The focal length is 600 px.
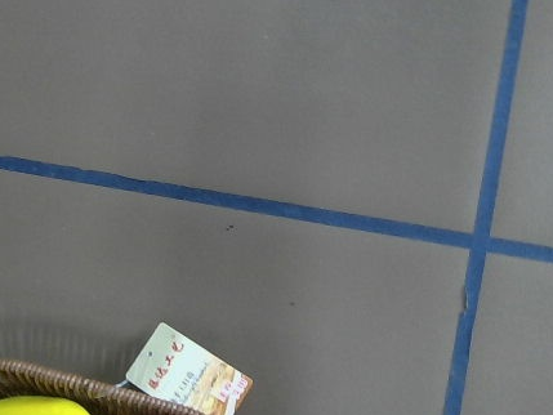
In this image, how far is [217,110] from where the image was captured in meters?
0.403

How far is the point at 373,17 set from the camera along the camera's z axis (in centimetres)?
40.2

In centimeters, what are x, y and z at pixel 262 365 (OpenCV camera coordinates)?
(-0.9, 10.3, 39.1)

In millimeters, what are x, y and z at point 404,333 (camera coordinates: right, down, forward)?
(81, 80, 387)

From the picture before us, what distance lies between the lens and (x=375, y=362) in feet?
1.271

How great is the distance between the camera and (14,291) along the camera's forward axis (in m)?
0.402

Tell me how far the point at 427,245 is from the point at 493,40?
0.140 metres

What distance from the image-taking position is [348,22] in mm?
402

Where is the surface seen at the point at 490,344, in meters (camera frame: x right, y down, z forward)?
(0.134, 0.086, 0.384)

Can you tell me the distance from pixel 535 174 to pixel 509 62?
0.244 ft

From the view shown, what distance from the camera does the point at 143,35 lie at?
1.344ft

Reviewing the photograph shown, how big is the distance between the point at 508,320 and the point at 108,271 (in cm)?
26.1

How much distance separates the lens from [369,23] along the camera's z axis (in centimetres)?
40.2

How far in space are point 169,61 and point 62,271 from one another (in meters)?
0.162

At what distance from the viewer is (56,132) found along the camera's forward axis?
0.408 metres

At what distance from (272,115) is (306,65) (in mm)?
41

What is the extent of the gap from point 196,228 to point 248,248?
37 millimetres

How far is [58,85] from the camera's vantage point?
0.410 m
